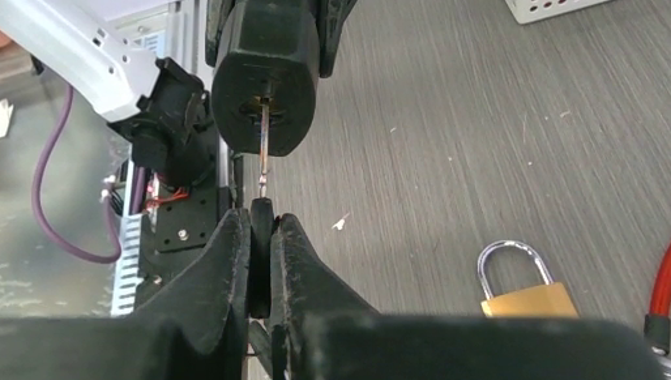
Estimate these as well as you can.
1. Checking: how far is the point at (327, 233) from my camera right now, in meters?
0.561 m
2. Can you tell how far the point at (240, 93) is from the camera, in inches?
6.0 in
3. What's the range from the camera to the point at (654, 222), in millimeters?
506 mm
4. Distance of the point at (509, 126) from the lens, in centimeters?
58.2 cm
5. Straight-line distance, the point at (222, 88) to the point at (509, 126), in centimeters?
47.8 cm
